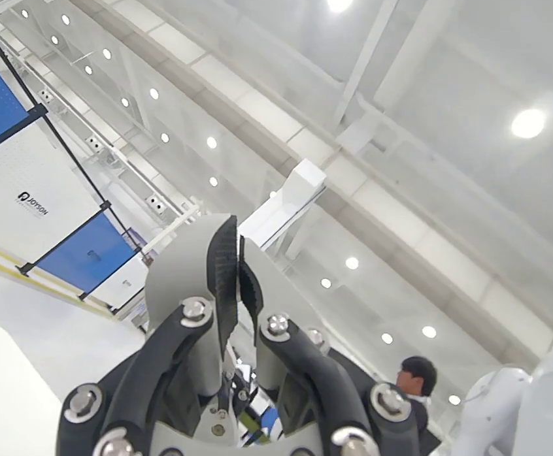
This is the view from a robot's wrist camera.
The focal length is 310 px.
Prompt: Which is nearer to the camera, would you say: the point at column 392, row 435 or the point at column 443, row 234? Use a full sentence.
Response: For the point at column 392, row 435 versus the point at column 443, row 234, closer to the camera is the point at column 392, row 435.

Prompt: Tell me by how much the point at column 282, row 181 is farther from the camera than the point at column 376, row 394. Report lengths in m. A rough figure will do. Use a full sentence.
Response: Taking the point at column 376, row 394 as the reference, the point at column 282, row 181 is farther away by 6.04 metres.

Prompt: How far from the camera would you say the point at column 387, row 412 is? Report lengths in m. A rough figure will do. Use a full sentence.
Response: The depth of the point at column 387, row 412 is 0.08 metres.

Prompt: camera to the point at column 550, row 395 longer than camera to the point at column 502, row 315? (Y/N)
Response: N

Prompt: Distance between the point at column 282, row 181 and the point at column 502, row 315 please
Report lengths in m. A rough figure will do. Use a full sentence.
Response: Measured in 3D, the distance from the point at column 282, row 181 to the point at column 502, row 315 is 4.25 metres.

Prompt: In three-dimensional space, how far apart are the point at column 387, row 412 and the point at column 443, row 234? Report lengths in m. A rough figure will do. Use a full sentence.
Response: The segment joining the point at column 387, row 412 and the point at column 443, row 234 has a length of 5.86 metres.

